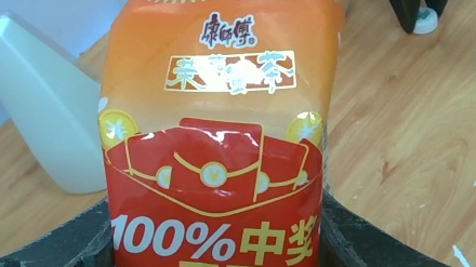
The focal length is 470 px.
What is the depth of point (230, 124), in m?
0.08
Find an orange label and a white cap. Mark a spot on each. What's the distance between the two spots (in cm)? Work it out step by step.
Orange label: pixel (216, 84), depth ~ 8.2 cm
White cap: pixel (426, 19), depth ~ 48.6 cm
Offset across the image ~ 23.3 cm
Depth offset = 48.6 - 8.2 = 40.4 cm
Total distance = sqrt(offset across the image**2 + depth offset**2) = sqrt(23.3**2 + 40.4**2) = 46.6 cm
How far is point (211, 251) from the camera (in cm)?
8.4
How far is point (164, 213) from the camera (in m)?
0.08
